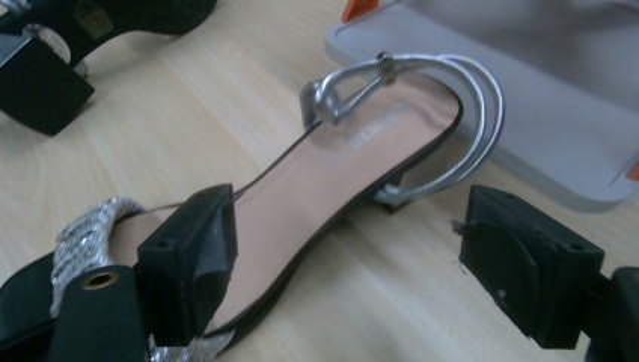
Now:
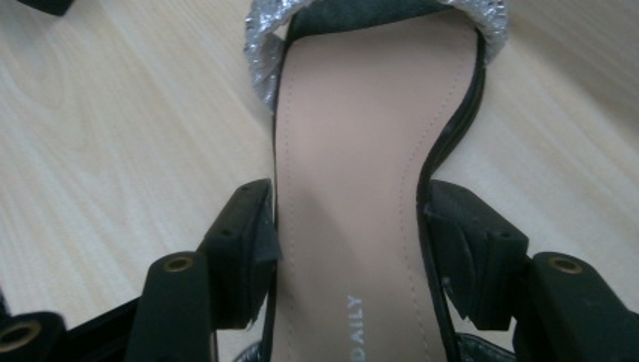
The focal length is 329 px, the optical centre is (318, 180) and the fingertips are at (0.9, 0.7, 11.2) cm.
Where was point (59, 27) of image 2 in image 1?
[47, 144]
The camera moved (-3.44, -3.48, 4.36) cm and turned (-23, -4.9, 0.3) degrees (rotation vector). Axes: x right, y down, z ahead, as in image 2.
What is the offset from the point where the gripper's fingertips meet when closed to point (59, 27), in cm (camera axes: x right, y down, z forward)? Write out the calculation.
Same point in image 1: (47, 144)
Lens distortion: small
Without the rotation = (47, 144) rotated by (23, 4.9, -0.3) degrees = (60, 5)
Disparity in y = 5 − 27 = -22 px
Pixels from centre = 5 − 180 = -175 px
Depth = (focal length × move down − pixels from centre × move ahead) / disparity = (329 × (-3.48) − (-175) × 4.36) / (-22) = (-1144.92 − (-763)) / (-22) = -381.92 / (-22) = 17.4 cm
Right of the camera = (x − centre x) × depth / focal length = (59 − 318) × 17.4 / 329 = -13.7 cm
Down from the camera = (y − centre y) × depth / focal length = (27 − 180) × 17.4 / 329 = -8.1 cm
Offset = (right, down, depth) − fingertips = (-13.7, -8.1, 17.4) − (0.9, 0.7, 11.2) = (-14.6, -8.8, 6.2) cm
Between the fingers? no
